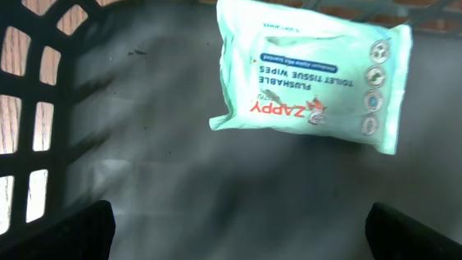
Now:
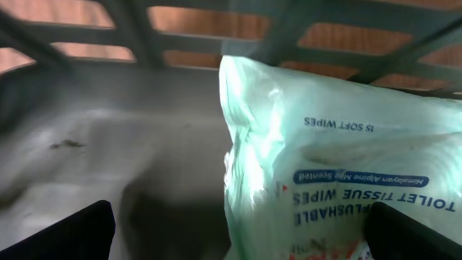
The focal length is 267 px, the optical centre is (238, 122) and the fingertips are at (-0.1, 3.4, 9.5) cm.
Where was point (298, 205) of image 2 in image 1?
[263, 72]
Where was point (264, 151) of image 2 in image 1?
[241, 40]
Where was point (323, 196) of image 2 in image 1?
[279, 72]
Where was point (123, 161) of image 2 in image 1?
[168, 64]
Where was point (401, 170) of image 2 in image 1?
[320, 59]
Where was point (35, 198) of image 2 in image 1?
[118, 84]
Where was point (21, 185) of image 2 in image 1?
[110, 77]
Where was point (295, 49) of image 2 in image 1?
out of view
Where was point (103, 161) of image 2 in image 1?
[157, 64]
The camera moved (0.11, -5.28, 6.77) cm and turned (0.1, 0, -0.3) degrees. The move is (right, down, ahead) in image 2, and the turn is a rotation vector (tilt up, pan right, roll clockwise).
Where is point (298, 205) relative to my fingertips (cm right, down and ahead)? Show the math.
Same point in image 1: (263, 72)
Lens distortion: small
Without the rotation = (263, 72) rotated by (-0.1, 0, 0.3) degrees = (263, 73)
Disparity in y = 73 − 205 = -132 px
Pixels from centre = 73 − 122 = -49 px
Depth = (focal length × move down − pixels from centre × move ahead) / disparity = (267 × (-5.28) − (-49) × 6.77) / (-132) = (-1409.76 − (-331.73)) / (-132) = -1078.03 / (-132) = 8.2 cm
Right of the camera = (x − centre x) × depth / focal length = (298 − 238) × 8.2 / 267 = 1.8 cm
Down from the camera = (y − centre y) × depth / focal length = (205 − 122) × 8.2 / 267 = 2.5 cm
Offset = (right, down, depth) − fingertips = (1.8, 2.5, 8.2) − (-0.1, 3.4, 9.5) = (1.9, -0.9, -1.3) cm
Between the fingers? maybe
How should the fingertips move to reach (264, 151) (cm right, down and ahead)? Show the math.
Same point in image 1: (241, 40)
Lens distortion: small
Without the rotation = (241, 40) rotated by (-0.1, 0, 0.3) degrees = (241, 41)
Disparity in y = 41 − 151 = -110 px
Pixels from centre = 41 − 122 = -81 px
Depth = (focal length × move down − pixels from centre × move ahead) / disparity = (267 × (-5.28) − (-81) × 6.77) / (-110) = (-1409.76 − (-548.37)) / (-110) = -861.39 / (-110) = 7.8 cm
Right of the camera = (x − centre x) × depth / focal length = (264 − 238) × 7.8 / 267 = 0.8 cm
Down from the camera = (y − centre y) × depth / focal length = (151 − 122) × 7.8 / 267 = 0.8 cm
Offset = (right, down, depth) − fingertips = (0.8, 0.8, 7.8) − (-0.1, 3.4, 9.5) = (0.9, -2.6, -1.7) cm
Between the fingers? no
